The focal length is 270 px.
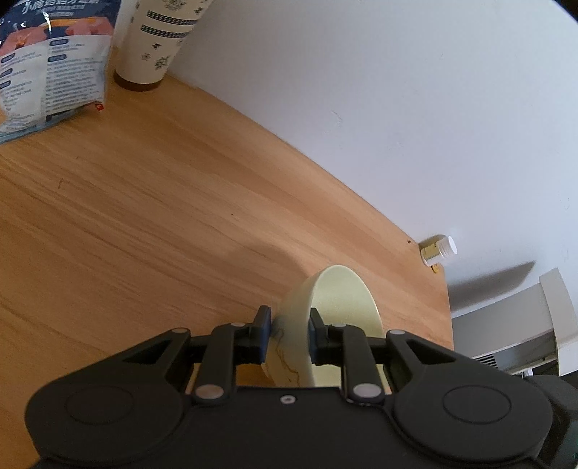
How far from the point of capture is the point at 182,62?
10.63 inches

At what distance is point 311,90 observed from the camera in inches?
11.65

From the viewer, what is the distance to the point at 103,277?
158 mm

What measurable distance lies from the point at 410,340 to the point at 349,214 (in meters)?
0.316

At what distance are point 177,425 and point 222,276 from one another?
18.2cm

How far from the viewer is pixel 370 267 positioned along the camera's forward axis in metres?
0.365

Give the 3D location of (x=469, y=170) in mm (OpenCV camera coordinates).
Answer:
(282, -114, 345)

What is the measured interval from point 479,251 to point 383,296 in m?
0.332

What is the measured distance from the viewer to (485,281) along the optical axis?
59.2cm

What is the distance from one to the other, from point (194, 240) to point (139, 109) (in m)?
0.162

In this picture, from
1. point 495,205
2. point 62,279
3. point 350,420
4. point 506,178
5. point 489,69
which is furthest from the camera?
point 495,205

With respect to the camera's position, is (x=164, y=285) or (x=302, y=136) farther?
(x=302, y=136)

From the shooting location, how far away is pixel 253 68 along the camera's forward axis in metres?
0.279

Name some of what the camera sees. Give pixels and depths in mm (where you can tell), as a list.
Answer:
- blue snack bag (47,65)
- patterned paper cup (155,40): 184 mm
- white appliance (513,325): 437 mm
- small bottle (439,251): 465 mm
- wooden table (145,217): 198 mm
- pale green bowl (343,307)

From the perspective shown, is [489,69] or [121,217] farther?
[489,69]

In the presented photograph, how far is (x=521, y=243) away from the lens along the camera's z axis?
1.478 ft

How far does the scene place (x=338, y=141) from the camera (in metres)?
0.353

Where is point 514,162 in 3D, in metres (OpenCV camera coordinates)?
(0.363, -0.130, 0.307)
